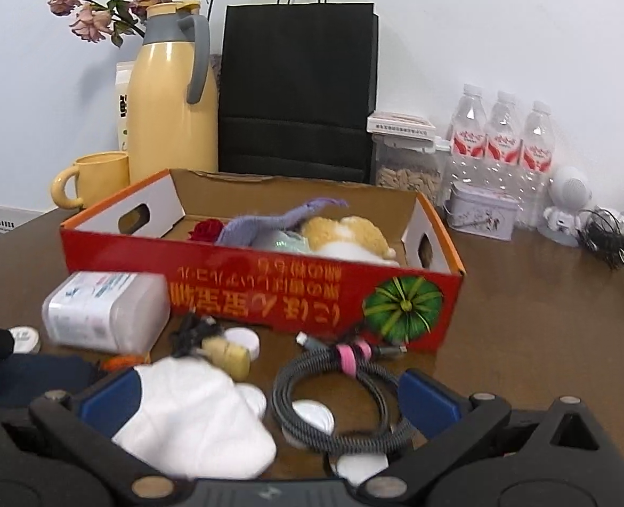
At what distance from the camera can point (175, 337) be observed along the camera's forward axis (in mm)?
256

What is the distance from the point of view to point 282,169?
25.17 inches

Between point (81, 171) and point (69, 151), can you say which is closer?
point (81, 171)

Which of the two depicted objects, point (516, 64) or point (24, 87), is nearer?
point (516, 64)

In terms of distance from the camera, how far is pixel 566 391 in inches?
10.17

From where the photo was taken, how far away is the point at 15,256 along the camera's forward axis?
39.1 centimetres

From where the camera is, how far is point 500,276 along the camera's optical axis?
0.445 m

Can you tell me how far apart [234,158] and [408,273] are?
0.467m

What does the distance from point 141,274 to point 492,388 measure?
0.919 ft

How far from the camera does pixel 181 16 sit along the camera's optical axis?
47.0 cm

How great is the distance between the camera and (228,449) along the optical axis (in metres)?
0.179

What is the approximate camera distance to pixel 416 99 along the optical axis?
65.1cm

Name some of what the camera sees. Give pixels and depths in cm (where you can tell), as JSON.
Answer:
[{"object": "tin", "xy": [481, 212], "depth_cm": 55.9}, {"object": "red cardboard box", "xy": [314, 303], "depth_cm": 28.7}, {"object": "white cloth", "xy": [196, 420], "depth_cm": 19.6}, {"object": "plush toy", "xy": [346, 234], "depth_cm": 35.9}, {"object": "red flower", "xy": [207, 230]}, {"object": "coiled grey cable", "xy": [340, 404]}]

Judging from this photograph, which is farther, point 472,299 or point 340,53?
point 340,53

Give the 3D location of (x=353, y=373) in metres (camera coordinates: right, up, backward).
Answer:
(0.028, -0.080, -0.256)

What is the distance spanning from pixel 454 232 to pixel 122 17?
690 millimetres

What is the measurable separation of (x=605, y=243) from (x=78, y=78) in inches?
46.75

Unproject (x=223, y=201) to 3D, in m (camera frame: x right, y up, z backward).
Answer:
(-0.114, 0.068, -0.505)
